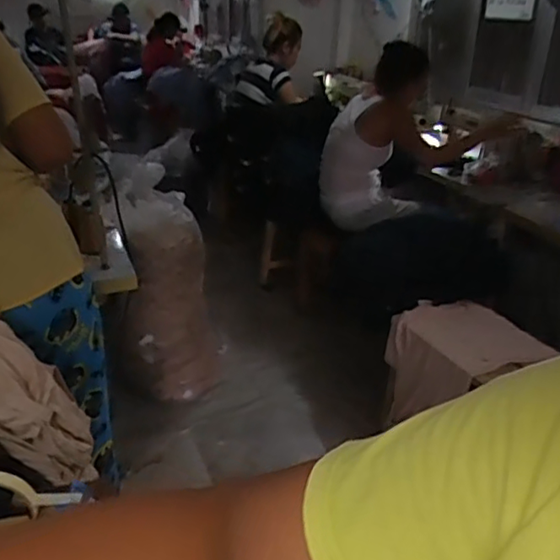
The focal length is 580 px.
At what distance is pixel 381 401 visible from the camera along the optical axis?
2.093 metres

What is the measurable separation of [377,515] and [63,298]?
0.949 m

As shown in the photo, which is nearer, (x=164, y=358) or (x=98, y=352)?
(x=98, y=352)

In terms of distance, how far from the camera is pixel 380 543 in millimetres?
240

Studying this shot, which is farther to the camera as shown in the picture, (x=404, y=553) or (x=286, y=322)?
(x=286, y=322)

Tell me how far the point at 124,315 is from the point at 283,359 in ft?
2.138

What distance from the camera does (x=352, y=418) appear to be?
6.908ft

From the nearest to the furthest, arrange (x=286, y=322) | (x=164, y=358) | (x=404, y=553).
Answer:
(x=404, y=553) → (x=164, y=358) → (x=286, y=322)

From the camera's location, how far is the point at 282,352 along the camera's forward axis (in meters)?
2.210

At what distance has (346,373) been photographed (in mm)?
2126

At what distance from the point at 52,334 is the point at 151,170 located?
1.099 meters

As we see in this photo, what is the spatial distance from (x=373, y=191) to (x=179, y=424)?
1.050 meters

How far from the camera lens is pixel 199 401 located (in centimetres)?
202.7

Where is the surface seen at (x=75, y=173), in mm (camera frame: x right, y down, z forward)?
(-501, -261, 1424)

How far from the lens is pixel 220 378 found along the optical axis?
2.084m

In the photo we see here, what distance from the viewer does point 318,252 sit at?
201.5cm

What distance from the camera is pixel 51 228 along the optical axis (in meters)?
1.084

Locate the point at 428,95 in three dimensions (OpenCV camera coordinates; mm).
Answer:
(569, -709, 2238)

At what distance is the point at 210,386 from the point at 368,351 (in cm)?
57.6

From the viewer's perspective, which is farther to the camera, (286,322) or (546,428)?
(286,322)

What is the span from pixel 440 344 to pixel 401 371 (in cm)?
17.9

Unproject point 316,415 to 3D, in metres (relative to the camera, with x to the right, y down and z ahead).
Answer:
(0.133, 0.490, 2.106)

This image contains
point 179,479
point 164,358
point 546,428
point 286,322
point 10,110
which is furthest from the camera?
point 286,322
